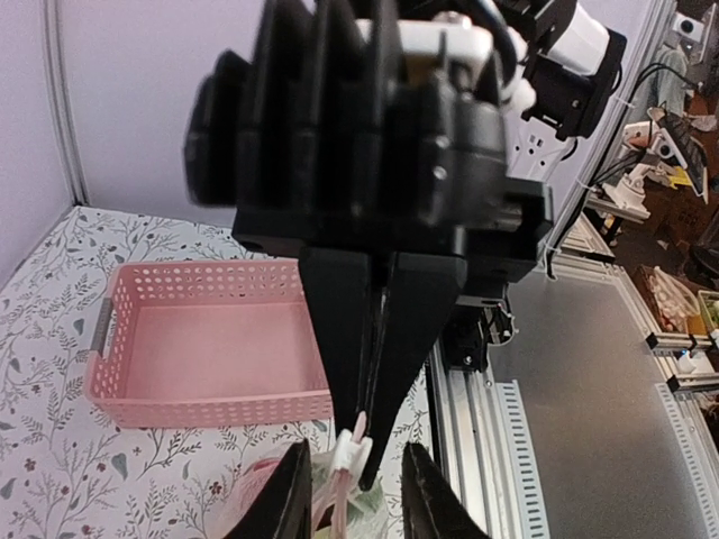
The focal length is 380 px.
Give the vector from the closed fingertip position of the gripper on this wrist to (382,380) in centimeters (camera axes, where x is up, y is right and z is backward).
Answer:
(1.9, 0.7, -1.1)

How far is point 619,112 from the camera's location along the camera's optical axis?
530 mm

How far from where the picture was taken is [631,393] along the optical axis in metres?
0.53

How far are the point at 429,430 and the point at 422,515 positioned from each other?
42.8cm

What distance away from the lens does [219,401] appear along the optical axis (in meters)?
0.35

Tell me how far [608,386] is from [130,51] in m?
1.00

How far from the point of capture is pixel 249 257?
0.62m

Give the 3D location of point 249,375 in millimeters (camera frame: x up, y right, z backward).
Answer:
(-141, -134, -459)

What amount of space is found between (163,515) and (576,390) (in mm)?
599

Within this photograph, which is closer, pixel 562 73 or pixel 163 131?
pixel 562 73

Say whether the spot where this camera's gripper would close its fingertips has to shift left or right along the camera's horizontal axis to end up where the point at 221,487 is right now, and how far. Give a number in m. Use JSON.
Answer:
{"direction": "left", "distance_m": 0.145}

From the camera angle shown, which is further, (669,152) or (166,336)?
(669,152)

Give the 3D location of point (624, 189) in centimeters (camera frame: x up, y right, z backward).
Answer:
(26.2, 93.4, -109.5)

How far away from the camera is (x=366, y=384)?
108 mm

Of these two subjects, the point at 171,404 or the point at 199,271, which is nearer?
the point at 171,404

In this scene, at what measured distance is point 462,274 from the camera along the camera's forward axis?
101 mm

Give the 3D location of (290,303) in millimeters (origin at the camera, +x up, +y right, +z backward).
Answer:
(-58, -97, -562)

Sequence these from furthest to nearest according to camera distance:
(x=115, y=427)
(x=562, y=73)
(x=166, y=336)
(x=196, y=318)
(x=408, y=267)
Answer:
(x=196, y=318) > (x=166, y=336) > (x=115, y=427) > (x=562, y=73) > (x=408, y=267)

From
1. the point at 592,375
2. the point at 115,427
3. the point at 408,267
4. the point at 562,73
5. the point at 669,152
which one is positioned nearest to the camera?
the point at 408,267

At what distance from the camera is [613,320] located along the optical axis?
665 millimetres

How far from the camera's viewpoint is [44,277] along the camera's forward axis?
496 millimetres

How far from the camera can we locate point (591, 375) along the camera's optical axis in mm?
550

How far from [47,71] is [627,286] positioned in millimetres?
1333

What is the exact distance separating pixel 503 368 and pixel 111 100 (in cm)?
81.3

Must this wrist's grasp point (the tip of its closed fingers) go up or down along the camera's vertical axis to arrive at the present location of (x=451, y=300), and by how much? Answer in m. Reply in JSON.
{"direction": "up", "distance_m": 0.042}

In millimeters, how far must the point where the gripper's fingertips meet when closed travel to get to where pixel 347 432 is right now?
13

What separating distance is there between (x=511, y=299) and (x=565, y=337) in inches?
4.88
